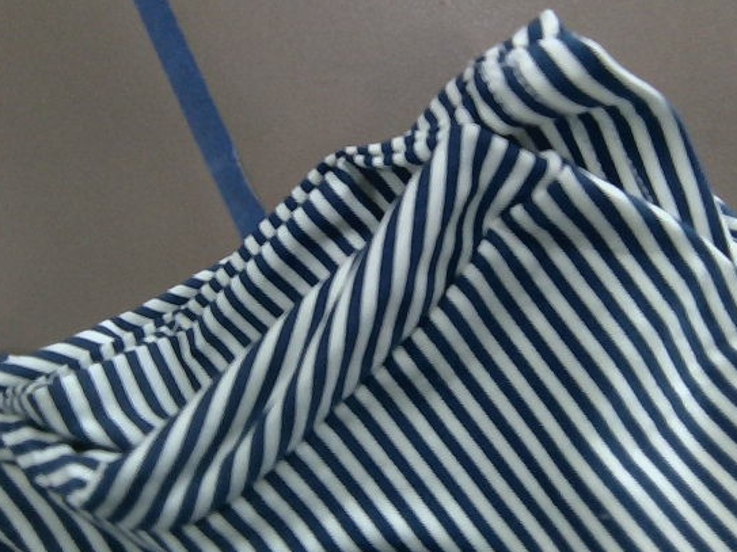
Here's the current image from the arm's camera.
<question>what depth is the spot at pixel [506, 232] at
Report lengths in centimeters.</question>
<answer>15.1 centimeters, roughly.</answer>
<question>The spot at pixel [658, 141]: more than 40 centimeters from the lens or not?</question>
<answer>no</answer>
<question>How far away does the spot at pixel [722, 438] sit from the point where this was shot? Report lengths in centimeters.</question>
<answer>15.1 centimeters.</answer>
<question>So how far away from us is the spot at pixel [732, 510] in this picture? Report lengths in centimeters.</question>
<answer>The depth is 15.0 centimeters.</answer>
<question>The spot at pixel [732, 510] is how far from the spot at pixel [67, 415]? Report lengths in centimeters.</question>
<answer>roughly 16.0 centimeters</answer>
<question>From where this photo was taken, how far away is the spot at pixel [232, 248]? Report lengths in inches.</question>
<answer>Roughly 7.3 inches.</answer>
